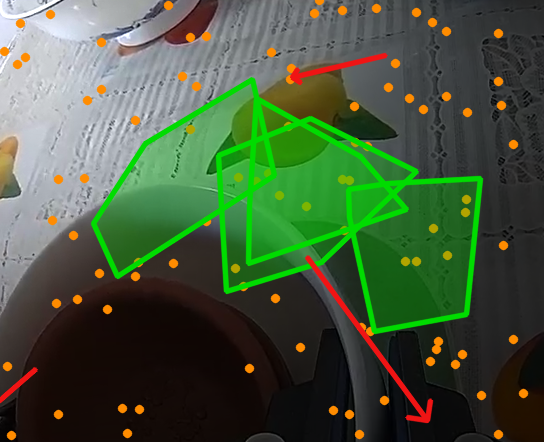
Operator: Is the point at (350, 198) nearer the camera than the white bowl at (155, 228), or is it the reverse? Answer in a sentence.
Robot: Checking the point at (350, 198) against the white bowl at (155, 228), the one with less depth is the white bowl at (155, 228).
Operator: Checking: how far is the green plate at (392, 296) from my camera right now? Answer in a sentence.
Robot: In camera coordinates, the green plate at (392, 296) has a depth of 142 mm.
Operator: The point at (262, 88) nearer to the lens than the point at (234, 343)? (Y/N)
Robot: N
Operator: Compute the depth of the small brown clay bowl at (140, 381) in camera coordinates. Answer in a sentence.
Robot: Judging by eye, the small brown clay bowl at (140, 381) is 130 mm from the camera.
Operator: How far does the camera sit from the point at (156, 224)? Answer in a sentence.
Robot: Along the camera's viewing axis, the point at (156, 224) is 144 mm out.
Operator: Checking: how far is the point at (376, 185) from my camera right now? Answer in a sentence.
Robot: From the viewpoint of this photo, the point at (376, 185) is 210 mm away.
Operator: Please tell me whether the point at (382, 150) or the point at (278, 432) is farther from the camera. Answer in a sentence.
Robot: In terms of distance to the camera, between the point at (382, 150) and the point at (278, 432) the larger belongs to the point at (382, 150).
